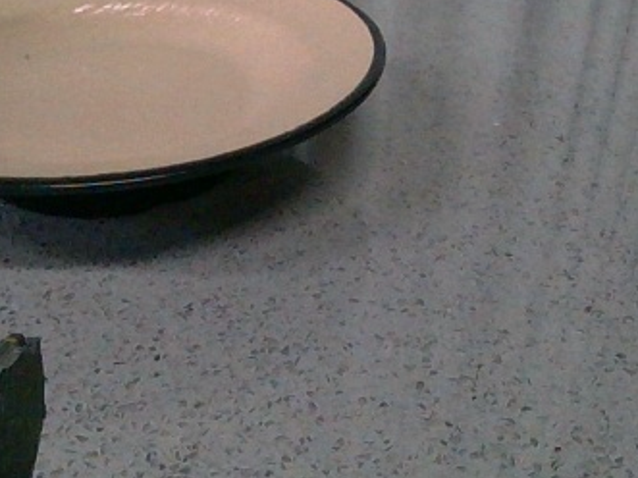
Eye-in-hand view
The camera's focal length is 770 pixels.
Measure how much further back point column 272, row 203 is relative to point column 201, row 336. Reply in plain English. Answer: 6.4 cm, approximately.
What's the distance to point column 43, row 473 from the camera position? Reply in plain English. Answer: Roughly 18.8 cm from the viewpoint.
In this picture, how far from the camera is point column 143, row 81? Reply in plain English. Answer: The camera is 34.2 cm from point column 143, row 81.
